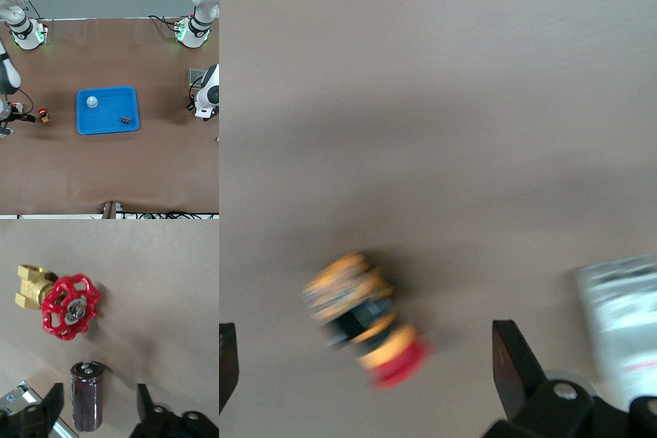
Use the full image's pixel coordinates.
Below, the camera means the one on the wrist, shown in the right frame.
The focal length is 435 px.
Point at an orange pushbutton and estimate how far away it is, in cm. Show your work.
Location: (365, 316)
Endpoints: (328, 266), (403, 380)
Apparent span = √((403 - 328)² + (380 - 266)²) = 136 px
True span ≈ 7.9 cm
Depth = focal length × true span / apparent span = 435 × 7.9 / 136 = 25.3 cm
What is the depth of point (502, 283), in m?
0.263
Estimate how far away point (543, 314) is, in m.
0.264
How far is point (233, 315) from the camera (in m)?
0.298
